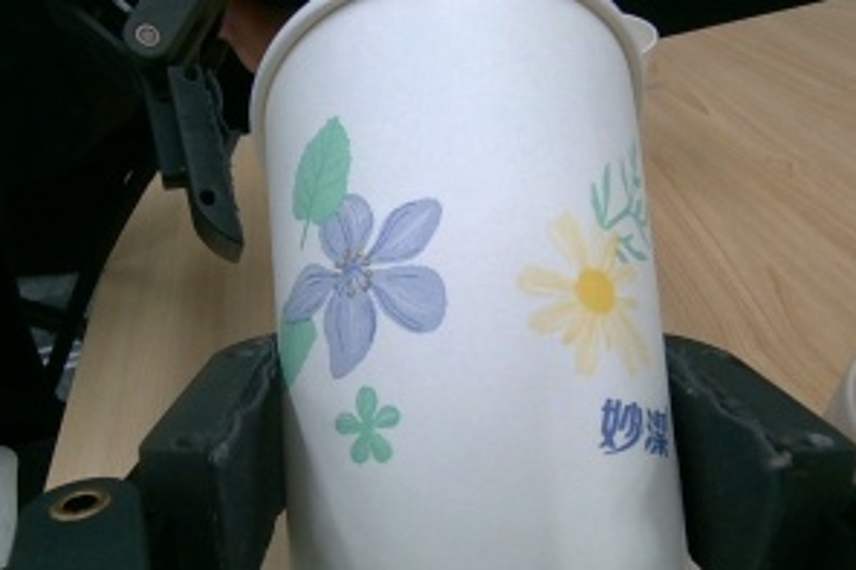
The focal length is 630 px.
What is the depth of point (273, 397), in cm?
8.1
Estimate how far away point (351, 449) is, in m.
0.074
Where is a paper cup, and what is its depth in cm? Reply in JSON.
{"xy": [481, 455], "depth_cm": 6.9}
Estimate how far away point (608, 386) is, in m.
0.073
